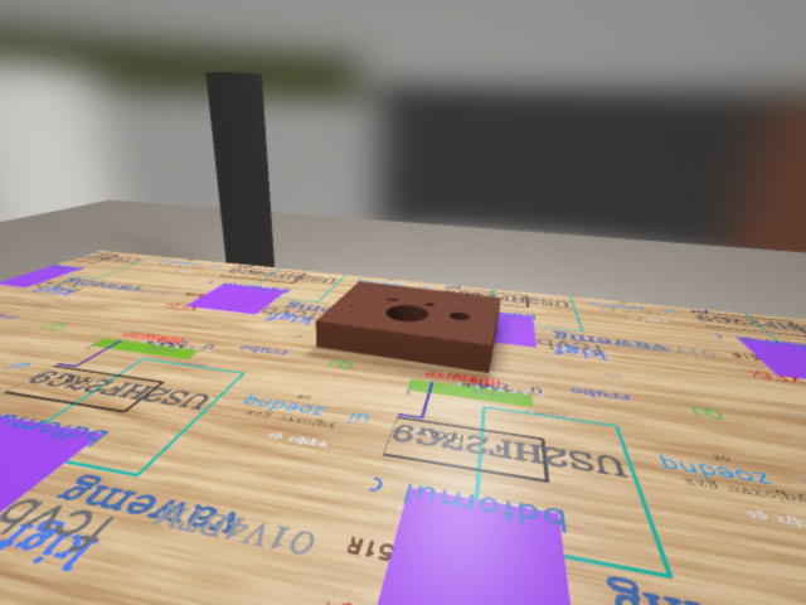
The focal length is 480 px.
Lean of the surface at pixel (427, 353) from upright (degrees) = 0
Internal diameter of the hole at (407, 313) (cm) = 4.3
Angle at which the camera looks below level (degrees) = 21
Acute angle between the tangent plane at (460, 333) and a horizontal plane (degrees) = 0
